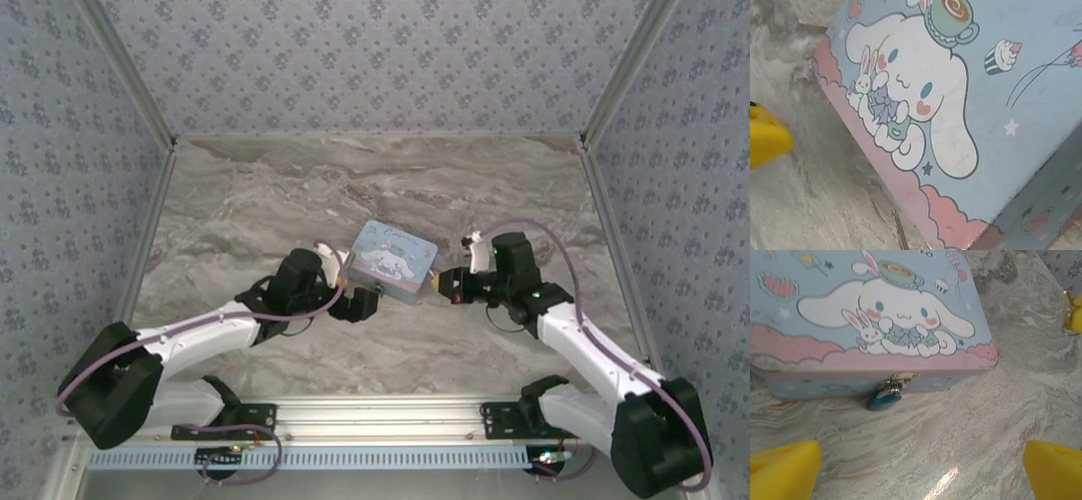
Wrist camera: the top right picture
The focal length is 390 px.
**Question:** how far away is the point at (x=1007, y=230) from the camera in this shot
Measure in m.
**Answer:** 0.147 metres

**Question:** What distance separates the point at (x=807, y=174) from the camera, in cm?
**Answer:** 36.2 centimetres

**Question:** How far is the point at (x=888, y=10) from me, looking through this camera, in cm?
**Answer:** 21.1 centimetres

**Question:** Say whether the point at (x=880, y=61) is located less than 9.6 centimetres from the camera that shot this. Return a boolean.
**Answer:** false

